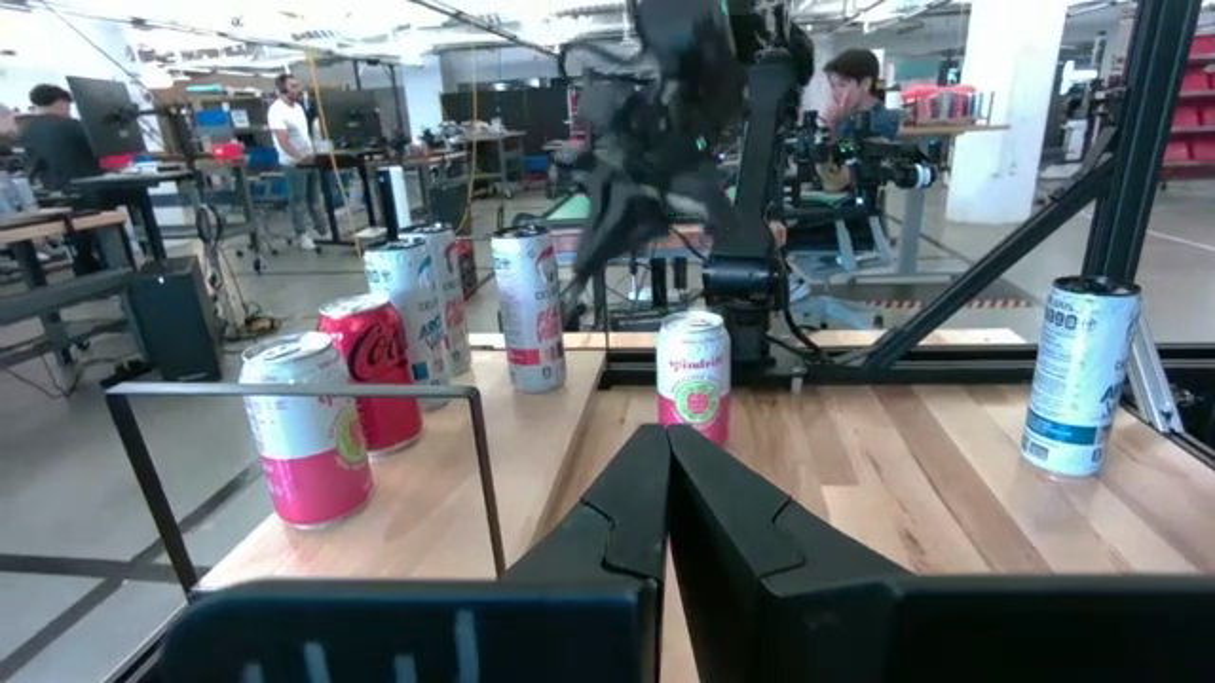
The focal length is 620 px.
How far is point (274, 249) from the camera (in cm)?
505.7
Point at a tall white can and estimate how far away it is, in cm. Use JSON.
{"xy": [437, 234], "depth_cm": 58.1}
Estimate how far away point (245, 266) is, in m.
4.801
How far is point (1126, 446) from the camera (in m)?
0.540
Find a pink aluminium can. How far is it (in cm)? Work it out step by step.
Location: (693, 338)
Edge pixels: (657, 377), (729, 377)
Span in the image = 729 - 657 = 72 px
Physical span ≈ 6.3 cm
Distance = focal length · physical span / span in the image = 620 · 6.3 / 72 = 54.2 cm
